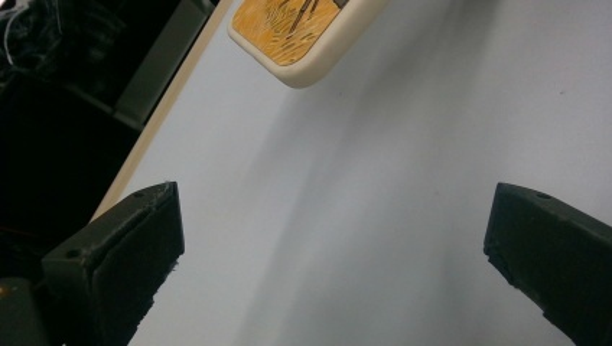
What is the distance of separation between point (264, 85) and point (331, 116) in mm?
95

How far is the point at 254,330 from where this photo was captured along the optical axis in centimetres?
18.9

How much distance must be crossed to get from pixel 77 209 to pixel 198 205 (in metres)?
1.434

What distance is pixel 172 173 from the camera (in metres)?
0.318

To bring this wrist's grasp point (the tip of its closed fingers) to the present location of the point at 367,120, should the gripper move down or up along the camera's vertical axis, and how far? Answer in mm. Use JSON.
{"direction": "up", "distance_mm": 43}

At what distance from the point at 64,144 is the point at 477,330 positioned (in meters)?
1.579

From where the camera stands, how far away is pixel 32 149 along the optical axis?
3.969 ft

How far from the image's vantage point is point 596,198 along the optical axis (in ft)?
0.422

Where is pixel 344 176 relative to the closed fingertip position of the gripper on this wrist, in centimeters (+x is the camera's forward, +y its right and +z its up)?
(8.9, 1.5, 0.5)

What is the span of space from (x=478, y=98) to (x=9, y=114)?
122.4cm

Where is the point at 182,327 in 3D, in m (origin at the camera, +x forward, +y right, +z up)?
(0.222, -0.088, -0.110)

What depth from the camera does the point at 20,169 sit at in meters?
1.203

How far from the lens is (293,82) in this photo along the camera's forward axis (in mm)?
124

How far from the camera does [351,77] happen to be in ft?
0.778

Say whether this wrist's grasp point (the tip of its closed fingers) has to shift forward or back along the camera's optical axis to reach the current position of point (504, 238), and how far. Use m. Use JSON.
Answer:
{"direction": "back", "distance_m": 0.042}

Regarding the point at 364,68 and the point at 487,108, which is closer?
the point at 487,108

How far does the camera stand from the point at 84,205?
138.3cm

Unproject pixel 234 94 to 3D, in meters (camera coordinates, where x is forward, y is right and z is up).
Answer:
(0.320, -0.073, 0.081)

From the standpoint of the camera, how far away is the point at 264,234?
0.218 m

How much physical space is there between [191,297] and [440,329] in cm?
17.3

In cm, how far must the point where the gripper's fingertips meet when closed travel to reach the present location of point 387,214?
7.3

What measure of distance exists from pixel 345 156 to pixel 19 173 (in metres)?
1.509

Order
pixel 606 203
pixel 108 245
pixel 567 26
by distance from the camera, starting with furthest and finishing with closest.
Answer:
1. pixel 567 26
2. pixel 606 203
3. pixel 108 245

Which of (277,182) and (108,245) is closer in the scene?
(108,245)

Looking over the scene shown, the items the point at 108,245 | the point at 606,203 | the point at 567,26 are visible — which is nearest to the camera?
the point at 108,245

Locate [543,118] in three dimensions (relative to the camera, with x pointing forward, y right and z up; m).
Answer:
(0.152, 0.116, 0.027)

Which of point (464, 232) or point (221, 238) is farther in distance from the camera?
point (221, 238)
